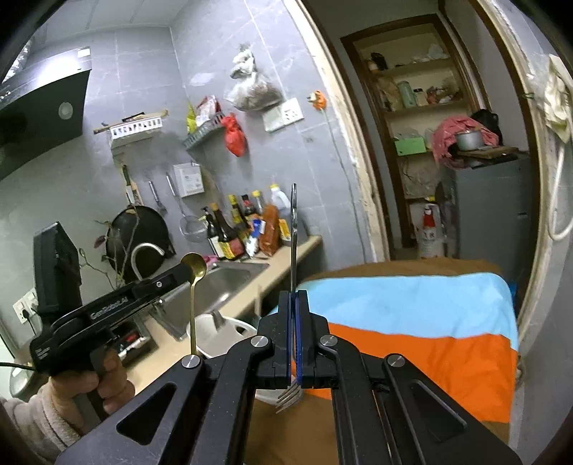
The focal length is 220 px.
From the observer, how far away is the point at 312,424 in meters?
0.231

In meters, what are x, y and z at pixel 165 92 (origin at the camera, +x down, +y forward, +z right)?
(-0.809, 0.852, -0.662)

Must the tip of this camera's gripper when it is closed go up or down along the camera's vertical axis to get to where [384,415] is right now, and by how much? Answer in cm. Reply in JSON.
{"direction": "down", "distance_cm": 2.0}

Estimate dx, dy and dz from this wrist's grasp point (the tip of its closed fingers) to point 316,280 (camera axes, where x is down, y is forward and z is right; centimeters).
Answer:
(6.9, 45.1, 7.6)

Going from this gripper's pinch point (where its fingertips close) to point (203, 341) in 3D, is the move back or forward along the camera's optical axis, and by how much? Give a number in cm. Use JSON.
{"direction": "forward", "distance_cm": 20.6}

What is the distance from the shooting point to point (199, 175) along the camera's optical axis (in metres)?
0.974

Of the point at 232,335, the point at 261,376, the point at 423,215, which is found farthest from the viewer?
the point at 423,215

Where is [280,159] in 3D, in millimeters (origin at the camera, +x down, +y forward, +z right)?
(-327, 842, -30)

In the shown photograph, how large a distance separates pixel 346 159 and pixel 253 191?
435 mm

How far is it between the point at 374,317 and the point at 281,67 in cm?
85.6

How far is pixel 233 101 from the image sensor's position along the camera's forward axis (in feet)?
2.312

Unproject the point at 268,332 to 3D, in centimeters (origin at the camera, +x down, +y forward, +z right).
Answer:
(3.8, 8.7, -0.8)

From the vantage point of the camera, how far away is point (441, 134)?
1.176m

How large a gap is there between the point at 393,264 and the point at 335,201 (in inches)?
14.88

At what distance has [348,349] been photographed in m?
0.073

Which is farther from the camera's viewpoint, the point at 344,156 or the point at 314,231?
the point at 314,231

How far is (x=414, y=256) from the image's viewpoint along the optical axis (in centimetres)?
174.5

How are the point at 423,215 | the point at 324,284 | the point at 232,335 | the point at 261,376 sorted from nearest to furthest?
the point at 261,376
the point at 232,335
the point at 324,284
the point at 423,215

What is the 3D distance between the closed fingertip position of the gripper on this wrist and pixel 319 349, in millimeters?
54

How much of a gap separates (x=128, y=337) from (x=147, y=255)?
0.412 m

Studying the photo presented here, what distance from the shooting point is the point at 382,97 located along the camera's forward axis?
4.788 feet

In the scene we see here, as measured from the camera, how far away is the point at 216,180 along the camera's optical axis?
1100 mm

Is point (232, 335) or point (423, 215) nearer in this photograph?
point (232, 335)

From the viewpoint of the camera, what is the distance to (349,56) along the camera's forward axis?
135.9cm

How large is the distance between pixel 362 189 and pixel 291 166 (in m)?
0.290

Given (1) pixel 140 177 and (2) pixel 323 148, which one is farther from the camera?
(1) pixel 140 177

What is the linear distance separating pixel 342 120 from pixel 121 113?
3.254 feet
